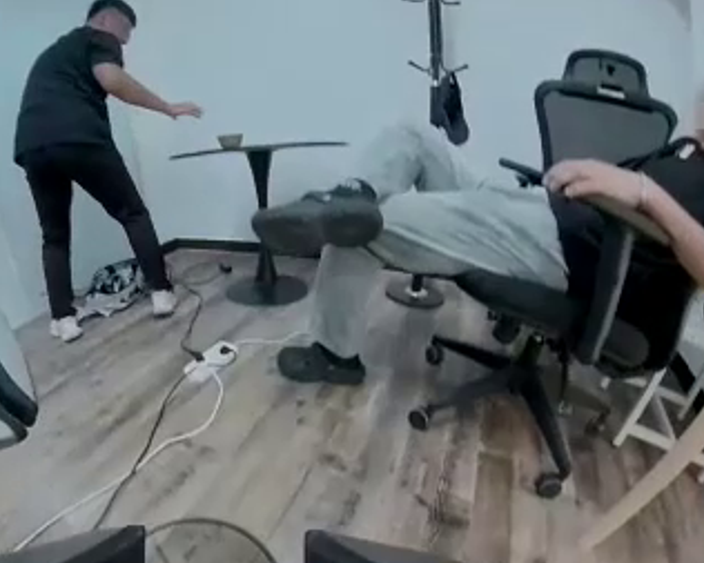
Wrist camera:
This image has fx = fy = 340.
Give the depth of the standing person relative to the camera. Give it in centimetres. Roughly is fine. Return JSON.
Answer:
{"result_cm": 111}
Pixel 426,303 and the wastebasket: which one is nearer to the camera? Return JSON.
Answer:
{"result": null}
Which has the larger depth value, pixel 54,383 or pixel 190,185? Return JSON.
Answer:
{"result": "pixel 190,185"}
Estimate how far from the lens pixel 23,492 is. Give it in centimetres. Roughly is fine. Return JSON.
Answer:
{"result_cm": 47}
